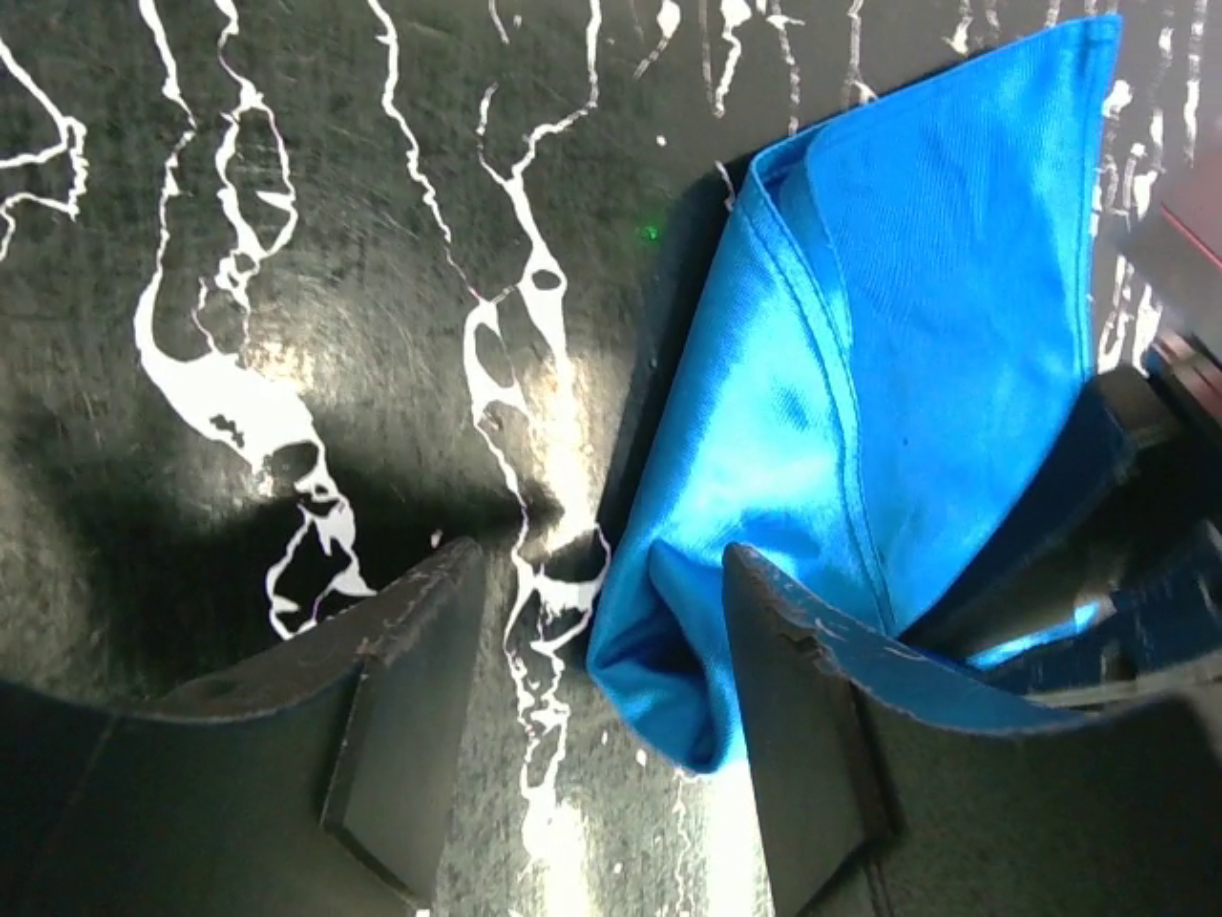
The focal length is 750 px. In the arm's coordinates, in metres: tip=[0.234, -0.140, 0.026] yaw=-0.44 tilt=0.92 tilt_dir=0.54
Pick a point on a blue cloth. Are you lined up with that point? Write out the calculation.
Blue cloth: at (884, 367)
Where the gripper would land if lowered straight down: (552, 542)
Gap right in the picture: about 0.113 m
Gap up in the picture: about 0.039 m
Picture right, in the arm's axes = (cos(yaw), sin(yaw)) = (cos(-0.44), sin(-0.44)) = (0.905, -0.426)
Picture up, in the arm's axes = (-sin(yaw), cos(yaw)) = (0.426, 0.905)
Move = gap right * picture right + gap up * picture up = 0.113 * (0.905, -0.426) + 0.039 * (0.426, 0.905) = (0.119, -0.013) m
New position = tip + move = (0.234, -0.140) + (0.119, -0.013) = (0.353, -0.153) m
Distance to move = sqrt(0.119^2 + (-0.013)^2) = 0.120 m
Lined up (within 0.02 m)? 0.120 >= 0.02, so no
